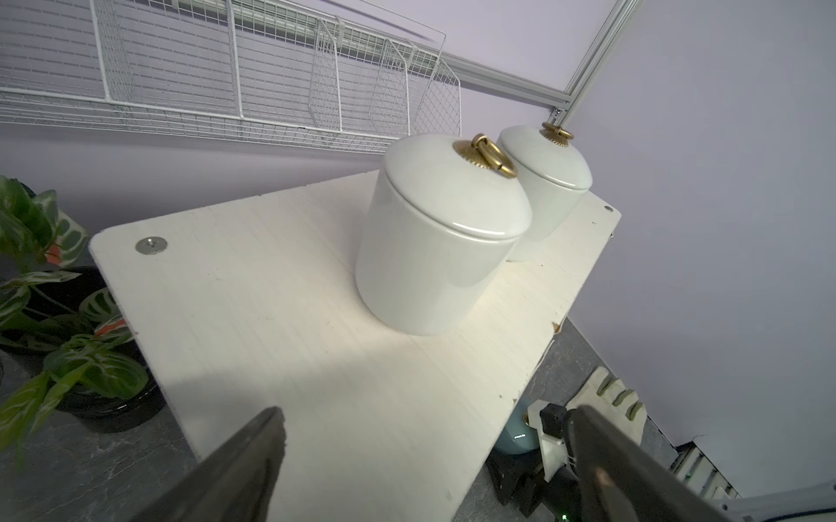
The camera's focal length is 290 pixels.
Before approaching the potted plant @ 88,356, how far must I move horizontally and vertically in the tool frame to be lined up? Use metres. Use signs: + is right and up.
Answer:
[-0.227, -0.058]
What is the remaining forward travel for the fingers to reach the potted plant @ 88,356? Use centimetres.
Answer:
8.7
